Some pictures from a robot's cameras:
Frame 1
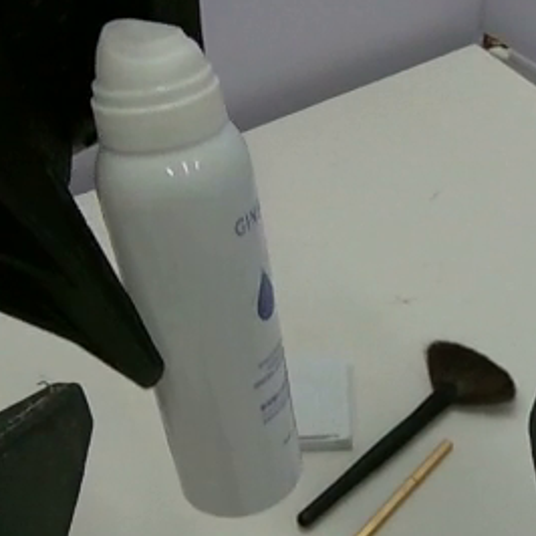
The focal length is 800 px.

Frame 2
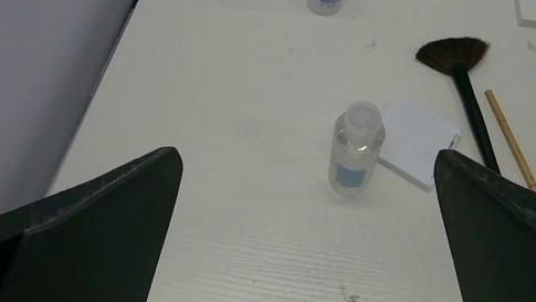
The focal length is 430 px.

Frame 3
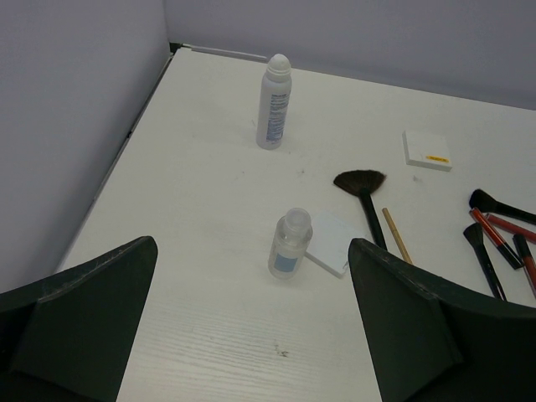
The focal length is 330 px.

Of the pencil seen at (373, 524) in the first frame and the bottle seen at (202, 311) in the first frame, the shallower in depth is the bottle.
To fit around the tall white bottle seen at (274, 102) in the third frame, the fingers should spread 4.1 cm.
